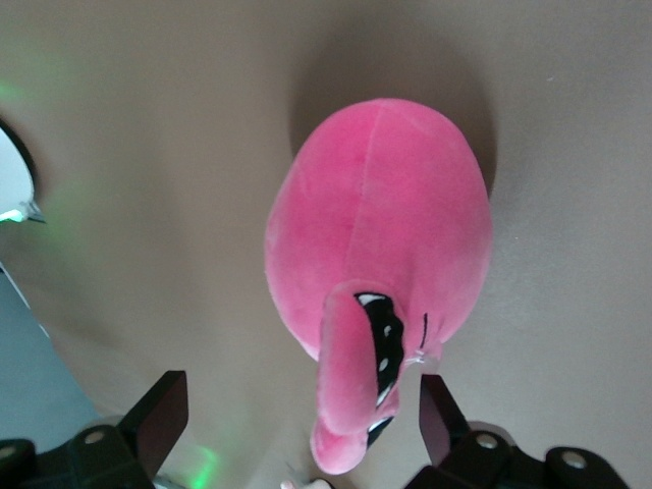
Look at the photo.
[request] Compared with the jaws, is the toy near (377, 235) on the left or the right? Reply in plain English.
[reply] The side of the gripper that the toy near (377, 235) is on is the right.
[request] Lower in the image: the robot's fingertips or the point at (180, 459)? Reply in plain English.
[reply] The point at (180, 459) is lower in the image.
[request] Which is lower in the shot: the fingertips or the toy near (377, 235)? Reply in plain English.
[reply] In the shot, the fingertips appear lower than the toy near (377, 235).
